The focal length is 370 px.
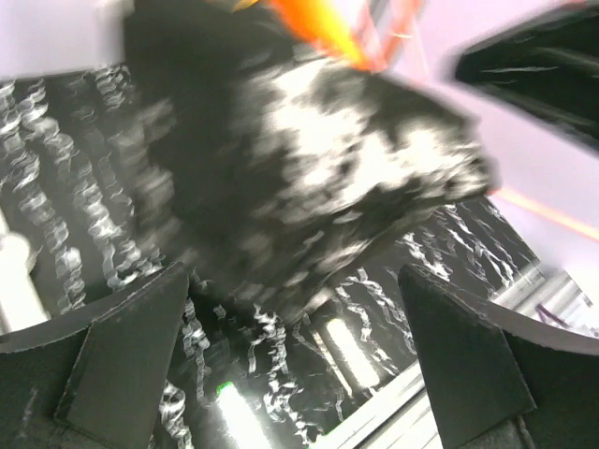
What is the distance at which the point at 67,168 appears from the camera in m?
0.535

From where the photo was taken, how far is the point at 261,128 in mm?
225

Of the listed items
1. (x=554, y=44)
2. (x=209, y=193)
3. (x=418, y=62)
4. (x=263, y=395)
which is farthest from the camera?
(x=418, y=62)

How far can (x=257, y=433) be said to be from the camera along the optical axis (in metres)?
0.444

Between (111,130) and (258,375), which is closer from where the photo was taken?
(258,375)

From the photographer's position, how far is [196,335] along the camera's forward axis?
47.7 cm

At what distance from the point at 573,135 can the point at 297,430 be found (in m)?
0.443

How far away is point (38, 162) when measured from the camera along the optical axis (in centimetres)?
52.5

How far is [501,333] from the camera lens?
0.267 ft

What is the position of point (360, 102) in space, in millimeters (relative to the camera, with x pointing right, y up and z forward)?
(32, 67, 194)

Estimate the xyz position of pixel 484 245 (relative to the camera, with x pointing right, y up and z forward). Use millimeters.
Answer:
(363, -35, 717)

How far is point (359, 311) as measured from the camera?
0.566m

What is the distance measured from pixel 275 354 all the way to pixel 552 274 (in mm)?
610

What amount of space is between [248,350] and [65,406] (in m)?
0.439

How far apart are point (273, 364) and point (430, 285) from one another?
0.411m

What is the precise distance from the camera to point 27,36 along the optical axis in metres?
0.543

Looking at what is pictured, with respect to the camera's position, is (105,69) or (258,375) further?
(105,69)

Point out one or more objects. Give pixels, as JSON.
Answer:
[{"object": "black trousers", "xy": [309, 168]}]
